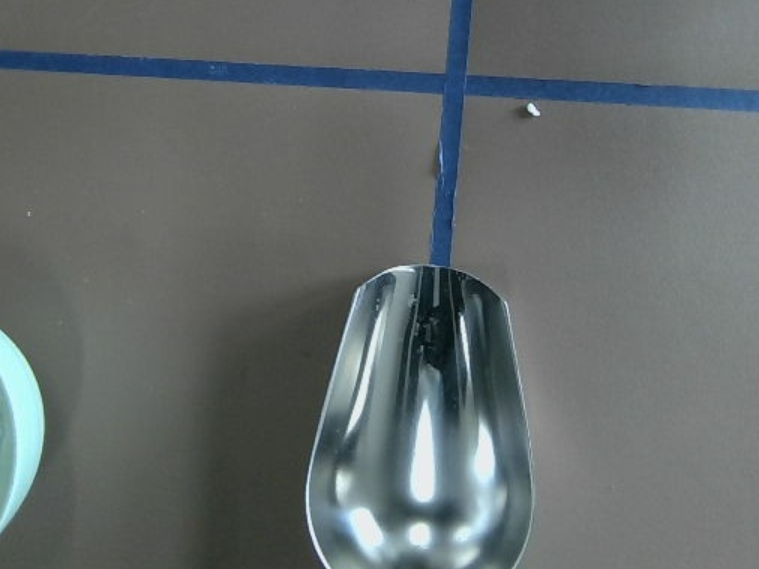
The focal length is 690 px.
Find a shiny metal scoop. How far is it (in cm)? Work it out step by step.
Position in the image: (420, 469)
Opposite edges: (320, 421), (525, 421)
Size in pixels = 525 − 320 = 205 px
Actual size ≈ 9.1 cm
Depth = focal length × actual size / size in pixels = 690 × 9.1 / 205 = 30.6 cm
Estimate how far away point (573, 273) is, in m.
0.330
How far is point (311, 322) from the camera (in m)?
0.343
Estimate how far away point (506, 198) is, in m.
0.334
